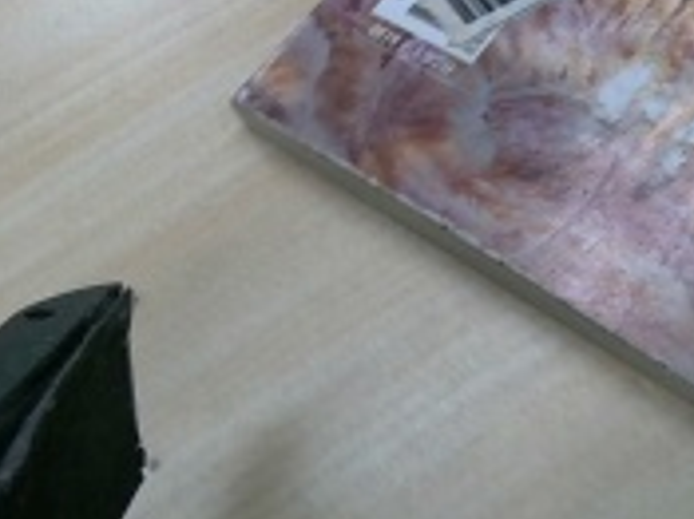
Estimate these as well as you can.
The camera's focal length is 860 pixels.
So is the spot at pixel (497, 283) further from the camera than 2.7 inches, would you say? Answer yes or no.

Yes.

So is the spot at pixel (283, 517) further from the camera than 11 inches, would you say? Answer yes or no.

No.

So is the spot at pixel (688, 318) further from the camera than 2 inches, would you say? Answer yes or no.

Yes.

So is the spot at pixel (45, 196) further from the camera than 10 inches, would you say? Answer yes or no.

No.

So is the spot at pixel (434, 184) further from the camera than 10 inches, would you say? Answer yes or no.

No.

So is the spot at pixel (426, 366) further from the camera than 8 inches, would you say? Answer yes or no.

No.

